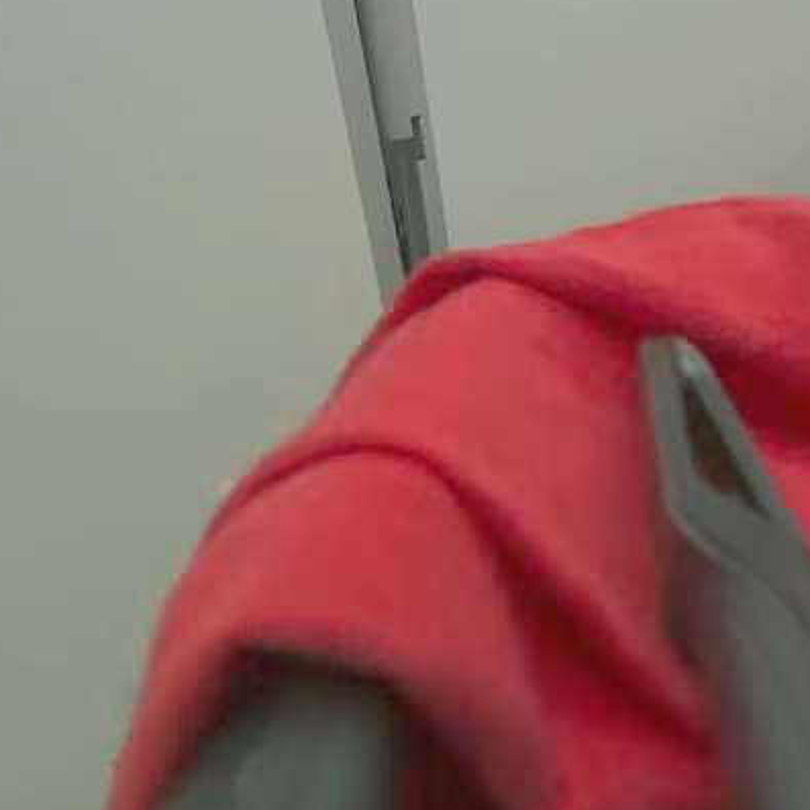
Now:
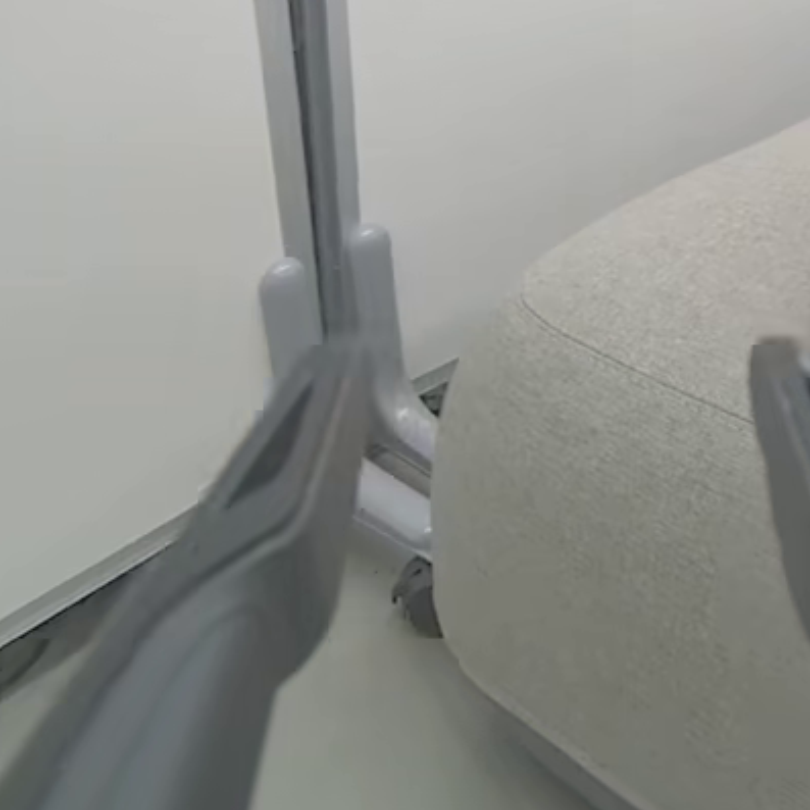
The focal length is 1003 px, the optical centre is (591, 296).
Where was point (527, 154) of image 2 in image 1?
hidden
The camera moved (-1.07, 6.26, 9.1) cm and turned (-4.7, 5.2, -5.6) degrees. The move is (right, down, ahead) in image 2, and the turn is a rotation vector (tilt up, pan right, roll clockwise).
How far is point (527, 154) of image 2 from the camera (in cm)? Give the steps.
Same point in image 1: hidden, so can't triangulate
Depth ≈ 89.1 cm
